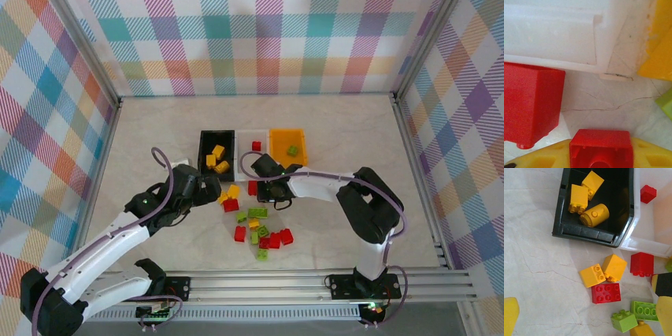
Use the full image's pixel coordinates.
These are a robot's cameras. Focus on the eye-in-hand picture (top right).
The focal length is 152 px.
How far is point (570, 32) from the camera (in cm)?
5.3
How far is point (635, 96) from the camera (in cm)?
9.3
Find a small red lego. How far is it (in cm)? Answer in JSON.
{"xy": [600, 154], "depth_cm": 7.9}
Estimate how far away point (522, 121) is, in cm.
7.3
